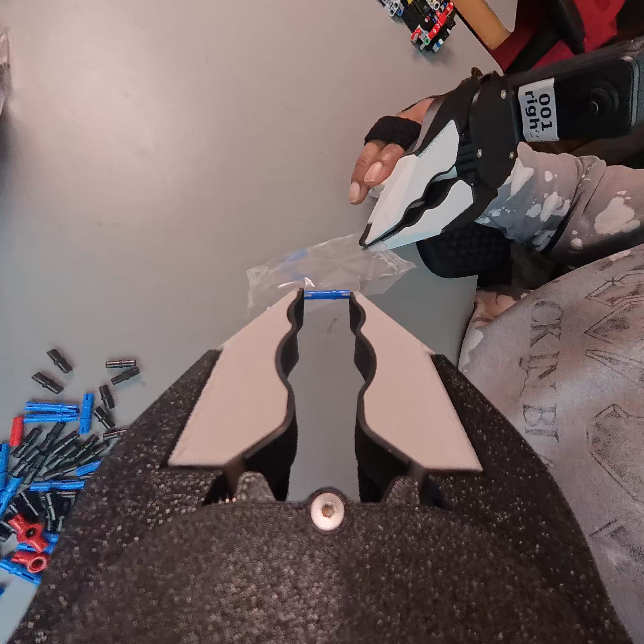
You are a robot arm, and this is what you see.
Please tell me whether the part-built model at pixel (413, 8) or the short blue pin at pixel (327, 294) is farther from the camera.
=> the part-built model
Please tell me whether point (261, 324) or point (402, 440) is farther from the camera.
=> point (261, 324)
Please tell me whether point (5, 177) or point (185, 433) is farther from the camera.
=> point (5, 177)
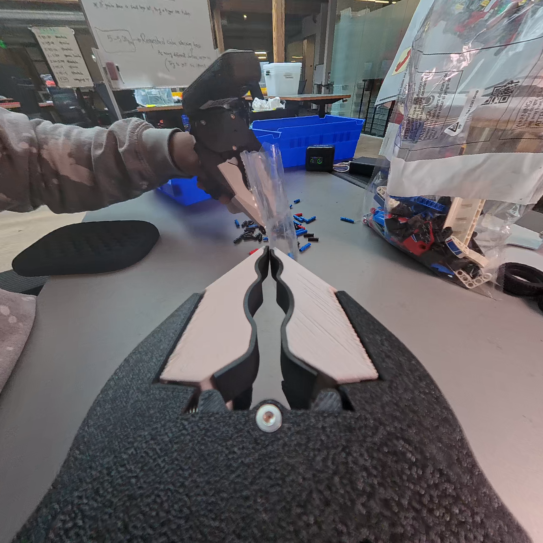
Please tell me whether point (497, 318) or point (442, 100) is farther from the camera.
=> point (497, 318)
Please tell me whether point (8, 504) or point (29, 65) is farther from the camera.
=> point (29, 65)
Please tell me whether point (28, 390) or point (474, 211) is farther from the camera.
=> point (474, 211)
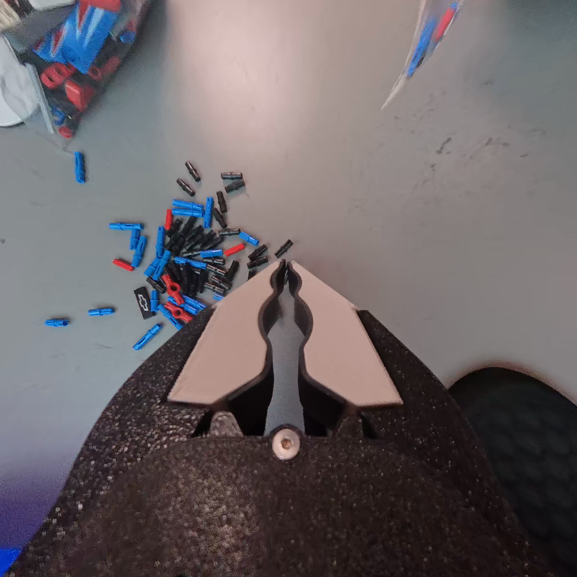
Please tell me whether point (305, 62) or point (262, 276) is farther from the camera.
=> point (305, 62)
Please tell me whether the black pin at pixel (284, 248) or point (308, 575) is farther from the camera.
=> the black pin at pixel (284, 248)
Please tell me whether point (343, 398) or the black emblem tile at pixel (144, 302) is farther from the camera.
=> the black emblem tile at pixel (144, 302)
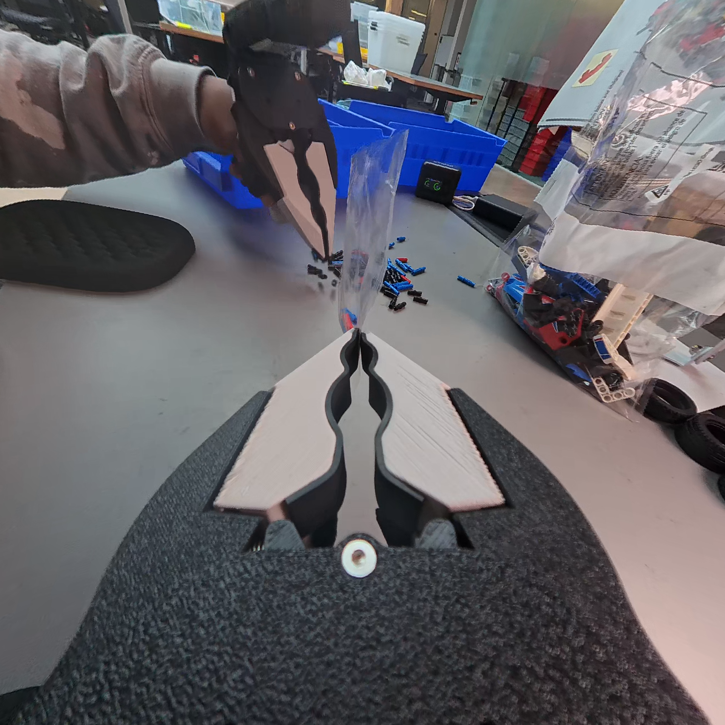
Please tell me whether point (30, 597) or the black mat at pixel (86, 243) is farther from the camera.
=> the black mat at pixel (86, 243)
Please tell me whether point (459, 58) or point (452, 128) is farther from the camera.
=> point (459, 58)
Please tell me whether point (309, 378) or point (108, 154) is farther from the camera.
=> point (108, 154)
